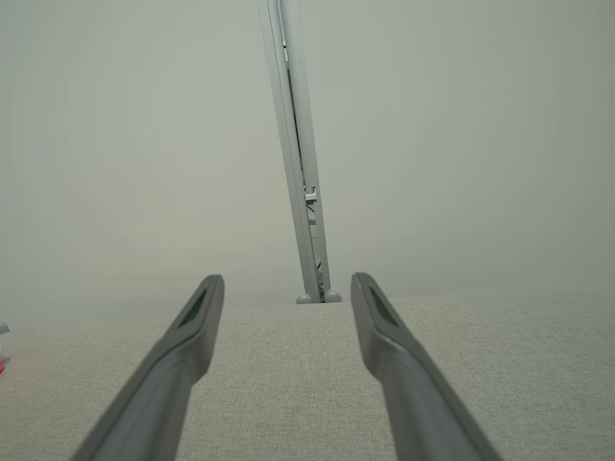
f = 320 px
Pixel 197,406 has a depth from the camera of 29 centimeters.
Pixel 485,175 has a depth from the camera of 69 centimeters.
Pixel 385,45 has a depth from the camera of 64 centimeters.
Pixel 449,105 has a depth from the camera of 66 centimeters.
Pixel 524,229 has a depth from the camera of 71 centimeters.
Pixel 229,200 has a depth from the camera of 73 centimeters.
